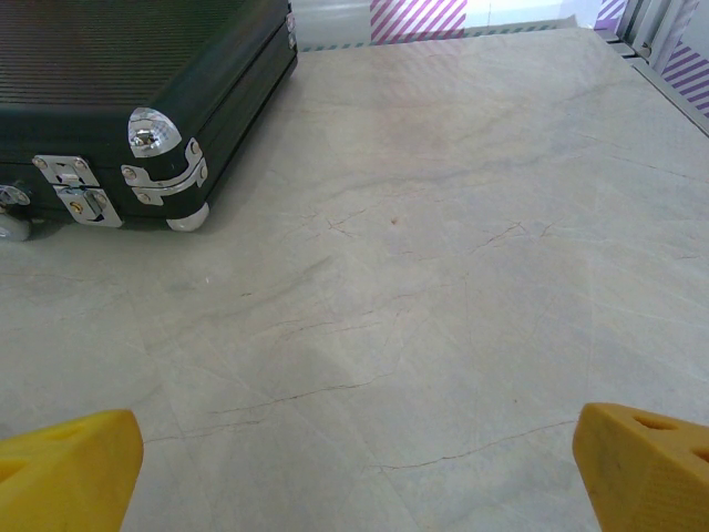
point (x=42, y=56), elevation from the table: 7.2 cm
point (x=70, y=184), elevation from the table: 4.4 cm
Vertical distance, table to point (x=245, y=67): 5.2 cm
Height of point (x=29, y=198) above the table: 3.3 cm
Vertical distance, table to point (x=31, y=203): 2.8 cm
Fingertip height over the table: 7.1 cm
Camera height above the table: 16.5 cm
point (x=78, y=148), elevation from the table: 6.2 cm
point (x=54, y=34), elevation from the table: 7.2 cm
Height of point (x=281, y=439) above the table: 0.0 cm
